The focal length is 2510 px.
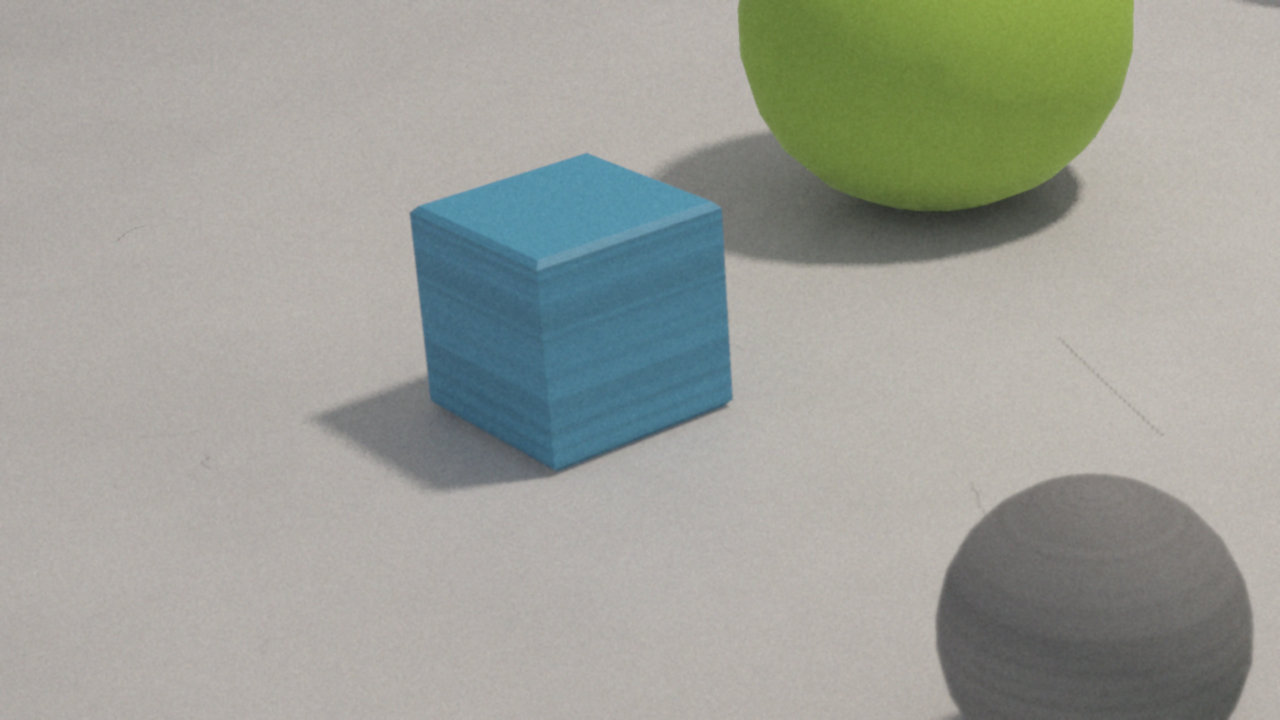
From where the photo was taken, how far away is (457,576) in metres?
0.407

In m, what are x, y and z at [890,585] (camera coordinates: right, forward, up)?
(0.039, 0.395, -0.035)

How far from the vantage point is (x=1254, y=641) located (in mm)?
373

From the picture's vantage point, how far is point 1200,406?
44.6 cm

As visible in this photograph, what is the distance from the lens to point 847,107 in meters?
0.505

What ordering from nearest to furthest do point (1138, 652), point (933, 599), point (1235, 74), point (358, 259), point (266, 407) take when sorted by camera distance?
1. point (1138, 652)
2. point (933, 599)
3. point (266, 407)
4. point (358, 259)
5. point (1235, 74)

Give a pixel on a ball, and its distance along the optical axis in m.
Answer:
[1094, 608], 0.318 m

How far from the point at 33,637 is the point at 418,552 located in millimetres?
63

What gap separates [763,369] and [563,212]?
55mm

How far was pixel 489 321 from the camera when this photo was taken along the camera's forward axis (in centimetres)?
44.0

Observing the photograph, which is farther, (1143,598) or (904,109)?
(904,109)

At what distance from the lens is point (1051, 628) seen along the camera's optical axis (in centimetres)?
31.9

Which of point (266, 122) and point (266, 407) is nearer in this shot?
point (266, 407)

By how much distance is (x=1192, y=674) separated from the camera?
0.320 m

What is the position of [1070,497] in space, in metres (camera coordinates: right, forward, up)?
(0.056, 0.329, -0.018)

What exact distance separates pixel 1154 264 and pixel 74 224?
0.789ft

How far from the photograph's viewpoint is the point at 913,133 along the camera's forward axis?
0.504 meters

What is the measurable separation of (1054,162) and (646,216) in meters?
0.118
